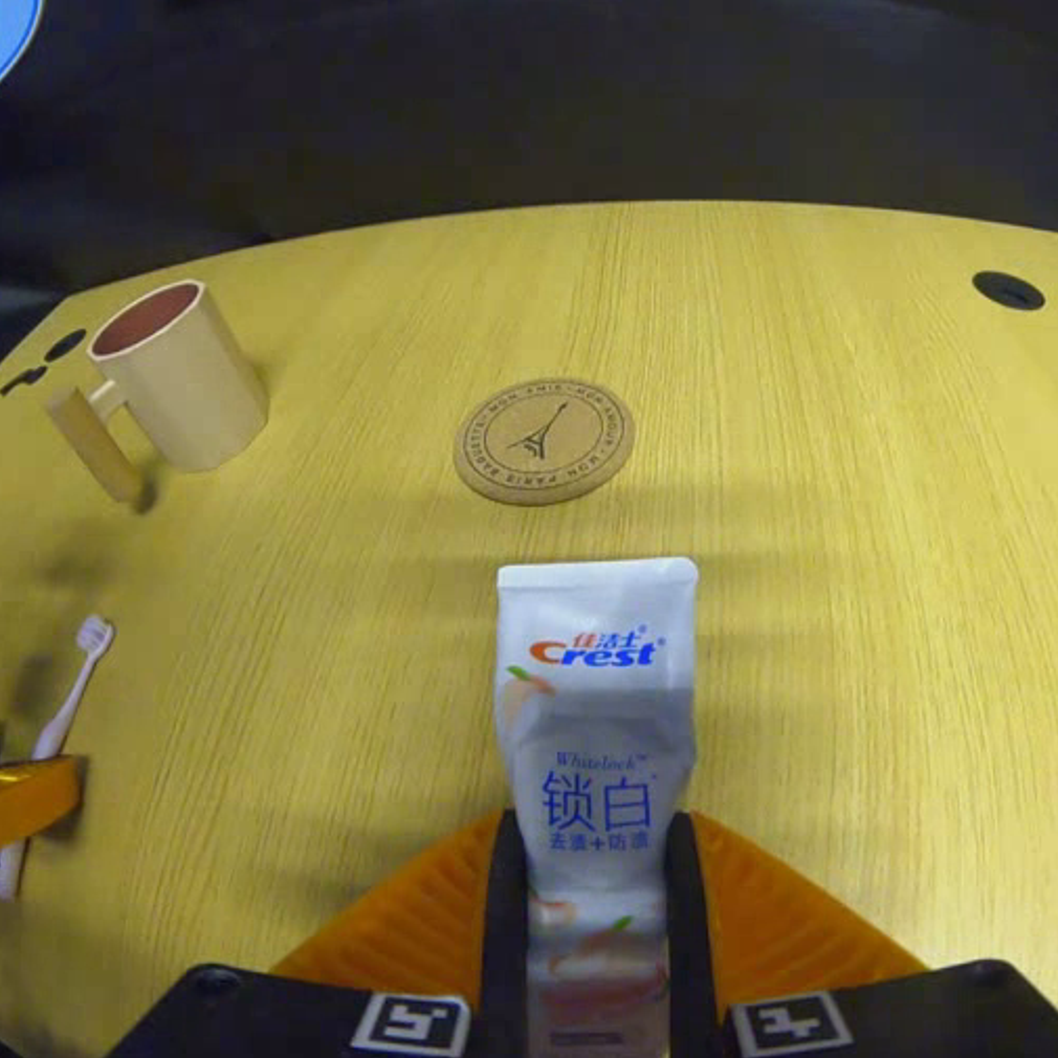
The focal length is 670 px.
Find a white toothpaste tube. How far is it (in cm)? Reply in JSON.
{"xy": [593, 619], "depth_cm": 13.9}
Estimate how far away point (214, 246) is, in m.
0.542
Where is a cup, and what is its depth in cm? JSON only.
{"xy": [164, 353], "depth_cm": 28.7}
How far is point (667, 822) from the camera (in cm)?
12.5
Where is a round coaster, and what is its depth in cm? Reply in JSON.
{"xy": [547, 436], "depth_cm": 33.3}
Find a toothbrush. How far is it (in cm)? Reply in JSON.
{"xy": [91, 629], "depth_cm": 26.9}
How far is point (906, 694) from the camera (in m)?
0.227
